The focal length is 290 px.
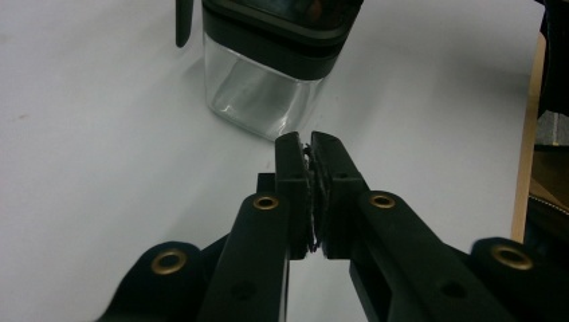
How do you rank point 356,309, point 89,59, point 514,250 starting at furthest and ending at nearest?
1. point 89,59
2. point 356,309
3. point 514,250

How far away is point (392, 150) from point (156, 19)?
220mm

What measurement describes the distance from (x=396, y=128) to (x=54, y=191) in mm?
239

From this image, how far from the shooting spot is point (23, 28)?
209 mm

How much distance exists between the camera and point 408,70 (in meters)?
0.276

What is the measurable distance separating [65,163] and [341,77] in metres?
0.211

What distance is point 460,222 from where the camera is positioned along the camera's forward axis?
209 millimetres

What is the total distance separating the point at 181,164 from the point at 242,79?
0.219 ft

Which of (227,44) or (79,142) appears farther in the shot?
(79,142)

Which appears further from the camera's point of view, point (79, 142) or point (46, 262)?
point (79, 142)

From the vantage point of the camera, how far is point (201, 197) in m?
0.179

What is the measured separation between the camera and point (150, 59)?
8.63 inches

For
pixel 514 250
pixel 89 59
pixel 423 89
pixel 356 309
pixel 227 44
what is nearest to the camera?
pixel 514 250

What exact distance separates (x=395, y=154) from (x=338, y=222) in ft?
0.533

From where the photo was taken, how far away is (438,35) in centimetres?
31.4

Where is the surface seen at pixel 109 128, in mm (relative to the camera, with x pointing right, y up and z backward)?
(-113, 21, -187)

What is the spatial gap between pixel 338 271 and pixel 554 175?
0.854 ft

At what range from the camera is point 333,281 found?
17.2 centimetres

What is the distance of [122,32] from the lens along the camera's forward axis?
0.226 metres

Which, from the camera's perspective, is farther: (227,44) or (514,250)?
(227,44)

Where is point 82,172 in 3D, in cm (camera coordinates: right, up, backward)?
(-12.0, -0.7, -17.1)

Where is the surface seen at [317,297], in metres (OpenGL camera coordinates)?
(0.019, -0.078, -0.166)

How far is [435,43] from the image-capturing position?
30.5 centimetres
